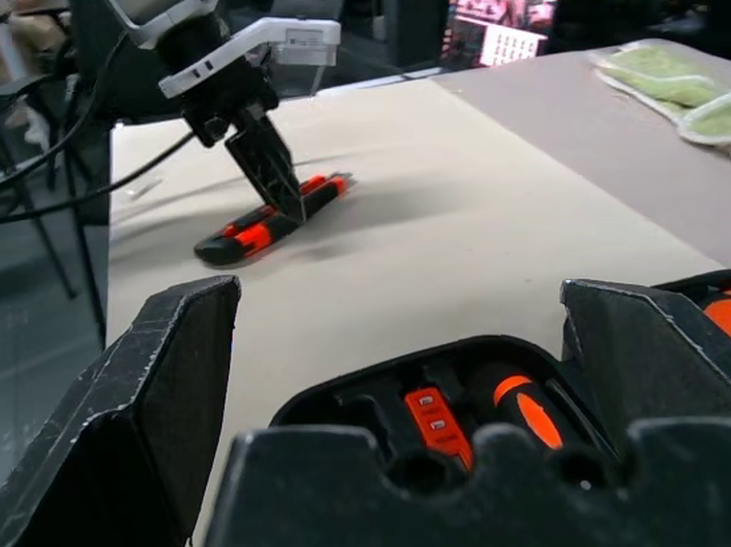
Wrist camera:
Where along the depth axis is the point at (538,150), counting from the camera in mm? Digits only.
484
Which is more close to camera, the point at (682,300) or the point at (313,177)?
point at (682,300)
Does the gap between the lens and the point at (556,169) exceed 700 millimeters? (yes/no)
no
The point at (633,101) and the point at (219,109): which one is nearer to the camera?
point at (219,109)
Would the point at (511,240) be more than 680 millimeters from the camera in this shot? (yes/no)
no
Kindly provide the distance between the point at (313,177) and the point at (556,169). Use mm. Digits only.
210
